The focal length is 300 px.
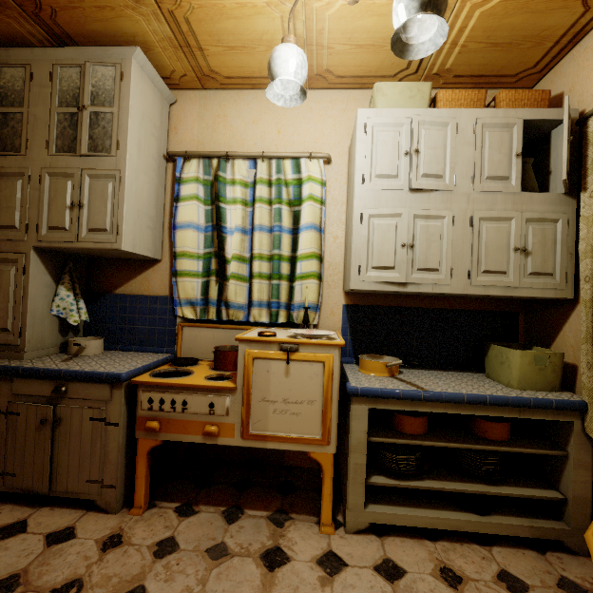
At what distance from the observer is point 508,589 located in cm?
140

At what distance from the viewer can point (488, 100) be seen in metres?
2.27

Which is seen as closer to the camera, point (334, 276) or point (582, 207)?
point (582, 207)

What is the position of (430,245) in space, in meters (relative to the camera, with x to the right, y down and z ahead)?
(0.80, -0.30, 1.81)

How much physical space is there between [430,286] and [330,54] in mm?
1675

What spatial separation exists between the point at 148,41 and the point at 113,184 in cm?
98

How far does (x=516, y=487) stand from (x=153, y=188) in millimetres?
3013

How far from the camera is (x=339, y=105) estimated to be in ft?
7.70

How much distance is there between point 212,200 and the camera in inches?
93.9

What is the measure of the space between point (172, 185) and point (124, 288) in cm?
91

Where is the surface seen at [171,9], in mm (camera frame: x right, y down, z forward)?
(-724, -1665, 1745)

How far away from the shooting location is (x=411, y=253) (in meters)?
1.81

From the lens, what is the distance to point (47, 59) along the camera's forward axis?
198 cm

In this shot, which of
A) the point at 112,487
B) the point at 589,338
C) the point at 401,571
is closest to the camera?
the point at 401,571

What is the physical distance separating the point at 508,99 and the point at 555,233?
0.90m

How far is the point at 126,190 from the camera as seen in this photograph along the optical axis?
195 centimetres

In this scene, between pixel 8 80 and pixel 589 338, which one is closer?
pixel 589 338

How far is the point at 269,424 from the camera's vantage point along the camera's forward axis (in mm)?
1715

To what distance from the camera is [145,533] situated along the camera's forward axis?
1.63m

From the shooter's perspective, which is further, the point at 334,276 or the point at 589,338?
the point at 334,276

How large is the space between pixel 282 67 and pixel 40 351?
229 centimetres

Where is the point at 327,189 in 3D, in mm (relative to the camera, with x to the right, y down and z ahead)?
(238, -830, 2347)

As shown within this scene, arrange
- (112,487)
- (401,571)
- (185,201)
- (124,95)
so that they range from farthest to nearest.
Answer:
(185,201), (124,95), (112,487), (401,571)
